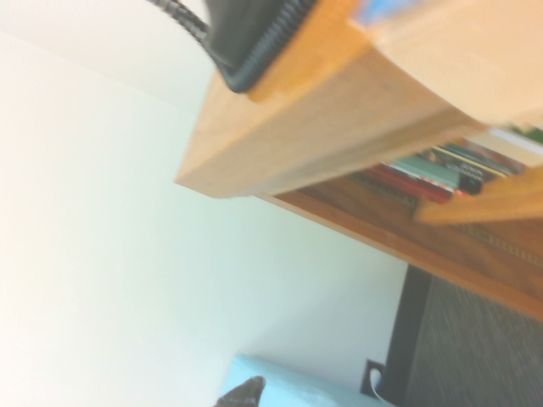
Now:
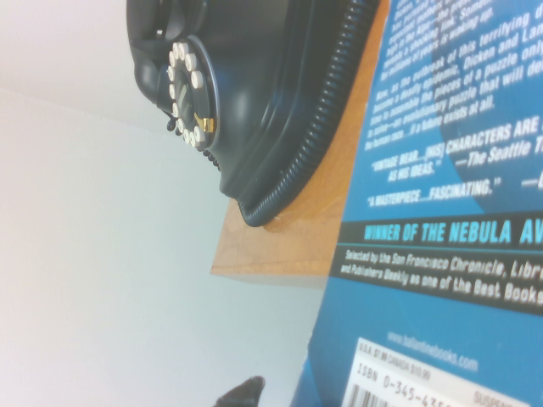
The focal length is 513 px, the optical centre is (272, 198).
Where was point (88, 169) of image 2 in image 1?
[37, 106]
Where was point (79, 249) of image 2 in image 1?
[17, 189]
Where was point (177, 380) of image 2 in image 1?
[108, 336]
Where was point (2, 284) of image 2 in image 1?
out of view
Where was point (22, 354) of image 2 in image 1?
out of view
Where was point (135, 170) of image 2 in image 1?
[87, 115]
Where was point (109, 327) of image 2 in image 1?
[41, 274]
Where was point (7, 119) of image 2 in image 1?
out of view
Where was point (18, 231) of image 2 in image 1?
out of view
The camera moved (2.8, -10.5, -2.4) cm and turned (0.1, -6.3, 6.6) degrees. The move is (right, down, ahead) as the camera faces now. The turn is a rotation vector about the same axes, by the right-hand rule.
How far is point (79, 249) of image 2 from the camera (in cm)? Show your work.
Same point in image 1: (17, 189)
Lens distortion: small
Without the rotation = (17, 189) rotated by (-0.1, 6.3, -6.6) degrees = (85, 215)
Disparity in y = 215 − 249 = -34 px
Pixels from centre = 215 − 198 = 17 px
Depth = (focal length × move down − pixels from centre × move ahead) ÷ disparity = (513 × (-10.5) − 17 × (-2.4)) ÷ (-34) = (-5386.5 − (-40.8)) ÷ (-34) = -5345.7 ÷ (-34) = 157.2 cm
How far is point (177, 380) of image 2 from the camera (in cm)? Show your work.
Same point in image 1: (108, 336)
Lens distortion: small
Without the rotation = (108, 336) rotated by (-0.1, 6.3, -6.6) degrees = (184, 348)
Disparity in y = 348 − 380 = -32 px
Pixels from centre = 348 − 198 = 150 px
Depth = (focal length × move down − pixels from centre × move ahead) ÷ disparity = (513 × (-10.5) − 150 × (-2.4)) ÷ (-32) = (-5386.5 − (-360)) ÷ (-32) = -5026.5 ÷ (-32) = 157.1 cm
